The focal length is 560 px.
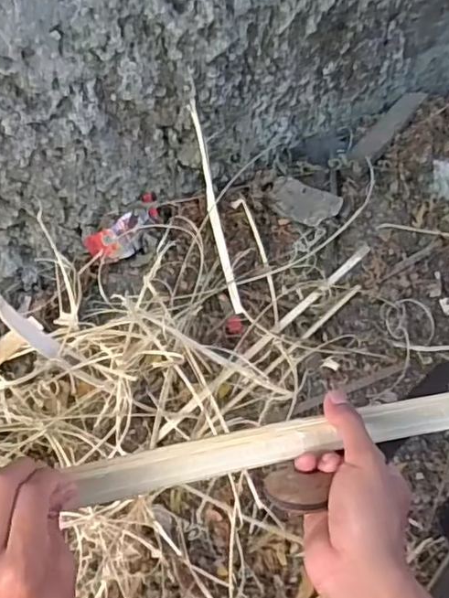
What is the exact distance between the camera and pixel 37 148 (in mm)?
657

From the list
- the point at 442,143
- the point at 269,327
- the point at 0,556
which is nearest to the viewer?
the point at 0,556

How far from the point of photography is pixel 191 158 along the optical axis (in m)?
0.813

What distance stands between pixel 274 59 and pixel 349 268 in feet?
1.055

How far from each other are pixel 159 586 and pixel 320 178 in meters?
0.628

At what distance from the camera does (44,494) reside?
1.143 ft

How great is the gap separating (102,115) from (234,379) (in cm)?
39.1

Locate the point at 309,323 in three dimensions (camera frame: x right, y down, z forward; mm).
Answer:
(125, 35, 827)

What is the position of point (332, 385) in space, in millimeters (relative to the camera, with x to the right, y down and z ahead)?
(153, 122, 800)

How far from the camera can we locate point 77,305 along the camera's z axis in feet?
2.524

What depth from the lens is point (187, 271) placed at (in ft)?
2.744

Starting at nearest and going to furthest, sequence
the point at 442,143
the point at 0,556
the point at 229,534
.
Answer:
the point at 0,556 < the point at 229,534 < the point at 442,143

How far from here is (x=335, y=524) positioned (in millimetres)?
374

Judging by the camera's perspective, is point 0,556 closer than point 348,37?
Yes

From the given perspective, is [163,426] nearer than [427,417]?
No

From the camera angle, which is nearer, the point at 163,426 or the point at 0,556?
the point at 0,556

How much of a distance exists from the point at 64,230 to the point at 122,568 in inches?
17.75

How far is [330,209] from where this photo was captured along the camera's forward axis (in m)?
0.844

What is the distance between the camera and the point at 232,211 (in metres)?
0.863

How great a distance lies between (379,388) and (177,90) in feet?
1.602

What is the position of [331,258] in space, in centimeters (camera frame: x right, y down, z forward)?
(16.4, -6.3, 85.6)

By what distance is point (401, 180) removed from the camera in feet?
2.910

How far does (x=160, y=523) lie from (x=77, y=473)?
35.9 centimetres
